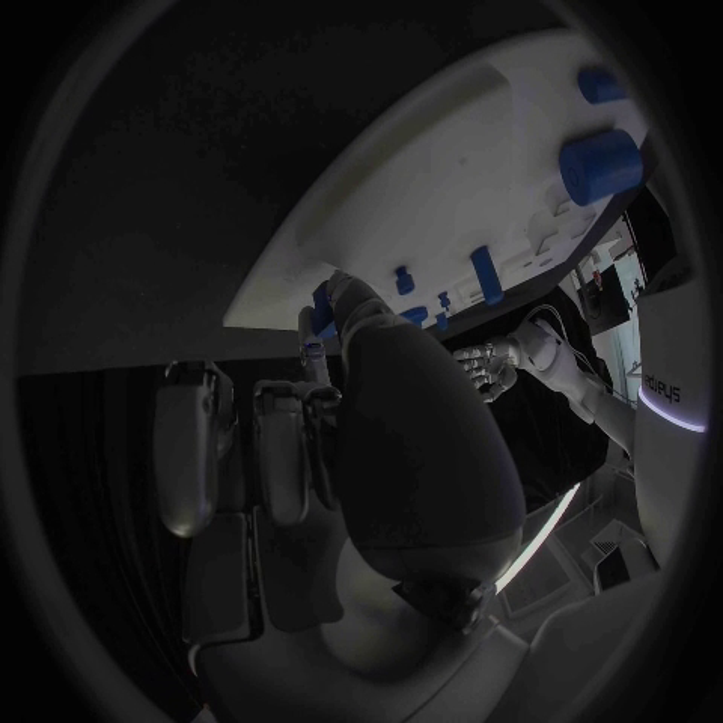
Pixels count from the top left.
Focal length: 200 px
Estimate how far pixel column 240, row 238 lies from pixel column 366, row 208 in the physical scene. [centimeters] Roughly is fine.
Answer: 8 centimeters
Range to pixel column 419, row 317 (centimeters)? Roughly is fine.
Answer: 29 centimeters
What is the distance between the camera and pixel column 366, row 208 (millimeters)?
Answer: 89 millimeters
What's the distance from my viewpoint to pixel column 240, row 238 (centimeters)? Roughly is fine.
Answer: 10 centimeters
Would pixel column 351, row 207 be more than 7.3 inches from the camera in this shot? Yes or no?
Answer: No
